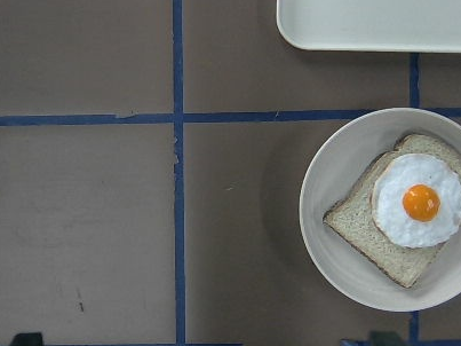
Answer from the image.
- With the gripper opened to 200 mm, will the egg-topped slice near (420, 202) fit between the fingers?
A) No
B) Yes
- B
- What's the depth to the egg-topped slice near (420, 202)?
A) 965 mm
B) 508 mm
C) 1831 mm
D) 268 mm
- B
- In this picture, how far from the camera is the bread near (348, 217)?
A) 1076 mm
B) 522 mm
C) 2217 mm
D) 4571 mm
- B
